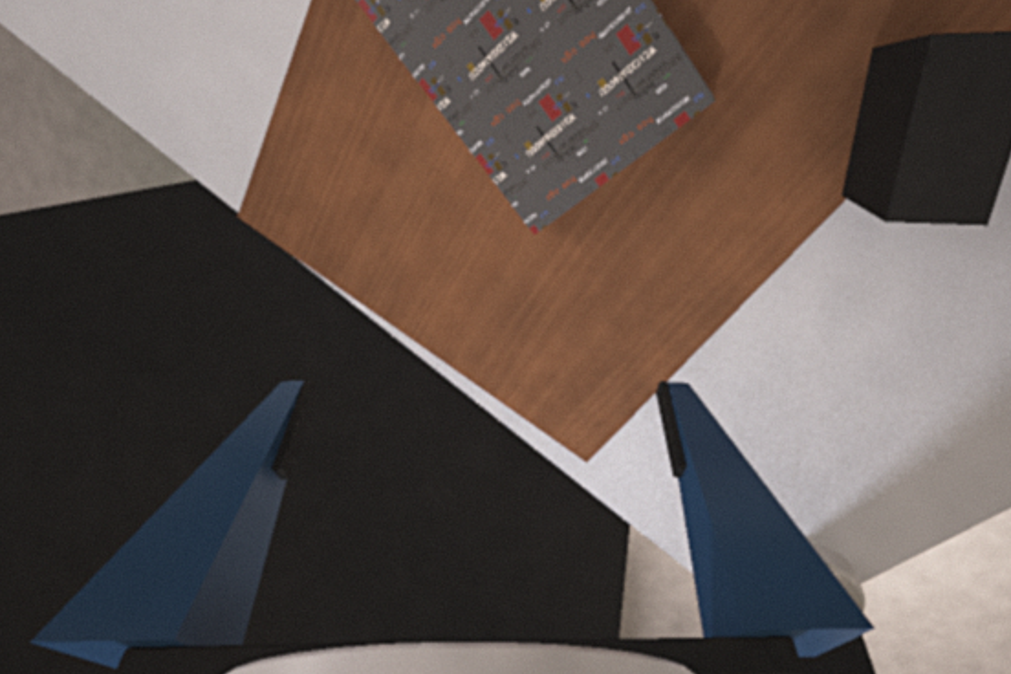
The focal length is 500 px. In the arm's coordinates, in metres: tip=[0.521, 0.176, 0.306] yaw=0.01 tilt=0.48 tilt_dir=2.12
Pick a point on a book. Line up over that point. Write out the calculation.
Book: pixel (524, 28)
Spot straight below the gripper: (603, 204)
Error right in the picture ≈ -0.052 m
Error up in the picture ≈ 0.111 m
Picture right, in the arm's axes = (cos(yaw), sin(yaw)) = (cos(0.01), sin(0.01)) = (1.000, 0.010)
Picture up, in the arm's axes = (-sin(yaw), cos(yaw)) = (-0.010, 1.000)
Move = error right × picture right + error up × picture up = -0.052 × (1.000, 0.010) + 0.111 × (-0.010, 1.000) = (-0.053, 0.110) m
Target = tip + move = (0.521, 0.176) + (-0.053, 0.110) = (0.468, 0.286) m
Length of the move = √((-0.053)² + 0.110²) = 0.122 m
Lined up already (within 0.02 m)? 0.122 ≥ 0.02, so no
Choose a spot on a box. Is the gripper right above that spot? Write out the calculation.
Box: pixel (940, 125)
Spot straight below the gripper: (603, 204)
Error right in the picture ≈ 0.167 m
Error up in the picture ≈ 0.063 m
Picture right, in the arm's axes = (cos(yaw), sin(yaw)) = (cos(0.01), sin(0.01)) = (1.000, 0.010)
Picture up, in the arm's axes = (-sin(yaw), cos(yaw)) = (-0.010, 1.000)
Move = error right × picture right + error up × picture up = 0.167 × (1.000, 0.010) + 0.063 × (-0.010, 1.000) = (0.166, 0.065) m
Target = tip + move = (0.521, 0.176) + (0.166, 0.065) = (0.687, 0.241) m
Length of the move = √(0.166² + 0.065²) = 0.178 m
Lined up (within 0.02 m)? 0.178 ≥ 0.02, so no
